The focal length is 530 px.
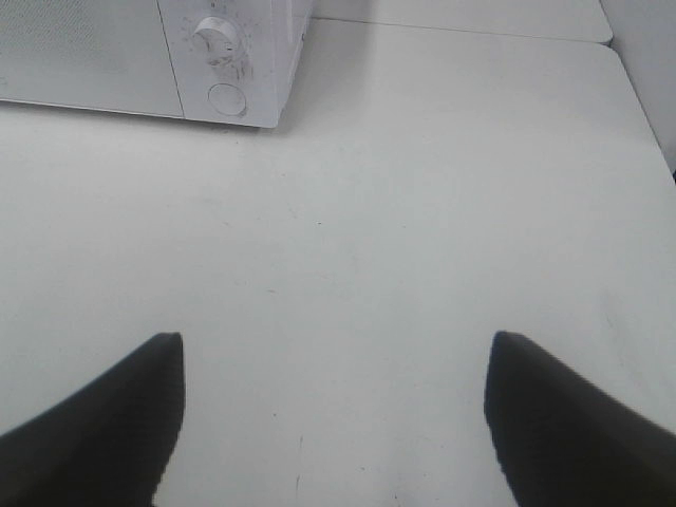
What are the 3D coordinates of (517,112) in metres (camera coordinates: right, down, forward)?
(0.197, -0.133, 0.584)

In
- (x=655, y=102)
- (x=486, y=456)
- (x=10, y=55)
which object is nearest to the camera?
(x=486, y=456)

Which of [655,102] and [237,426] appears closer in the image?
[237,426]

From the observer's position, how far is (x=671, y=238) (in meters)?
0.478

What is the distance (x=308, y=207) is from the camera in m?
0.479

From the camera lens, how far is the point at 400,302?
42.0cm

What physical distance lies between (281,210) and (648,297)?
0.315 m

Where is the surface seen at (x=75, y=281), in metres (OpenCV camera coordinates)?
(-0.207, 0.038, 0.419)

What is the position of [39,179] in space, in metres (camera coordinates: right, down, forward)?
(-0.273, -0.050, 0.487)

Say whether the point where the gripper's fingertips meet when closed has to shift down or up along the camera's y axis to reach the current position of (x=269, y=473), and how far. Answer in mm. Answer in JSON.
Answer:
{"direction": "down", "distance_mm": 121}

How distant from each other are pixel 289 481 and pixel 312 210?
22.7 cm

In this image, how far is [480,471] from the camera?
342mm

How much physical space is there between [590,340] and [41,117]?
21.57 inches

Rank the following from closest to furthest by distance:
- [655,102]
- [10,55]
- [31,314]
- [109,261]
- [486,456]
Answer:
[486,456]
[31,314]
[109,261]
[10,55]
[655,102]

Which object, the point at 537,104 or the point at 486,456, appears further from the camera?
the point at 537,104

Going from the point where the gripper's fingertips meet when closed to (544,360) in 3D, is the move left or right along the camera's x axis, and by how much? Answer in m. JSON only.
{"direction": "right", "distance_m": 0.039}

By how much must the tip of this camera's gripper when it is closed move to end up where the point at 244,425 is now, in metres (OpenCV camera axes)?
(-0.063, 0.097, 0.234)

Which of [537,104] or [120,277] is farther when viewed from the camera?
[537,104]

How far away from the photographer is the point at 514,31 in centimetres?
69.4

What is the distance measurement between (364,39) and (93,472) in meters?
0.650

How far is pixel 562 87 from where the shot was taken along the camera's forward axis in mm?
619

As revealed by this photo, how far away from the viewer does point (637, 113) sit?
0.595 metres

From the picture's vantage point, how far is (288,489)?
331 millimetres

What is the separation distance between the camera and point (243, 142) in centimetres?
53.1

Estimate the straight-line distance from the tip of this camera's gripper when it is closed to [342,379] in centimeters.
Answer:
26.7

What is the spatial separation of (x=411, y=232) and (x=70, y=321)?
0.282 meters

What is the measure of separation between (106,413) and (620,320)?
427 millimetres
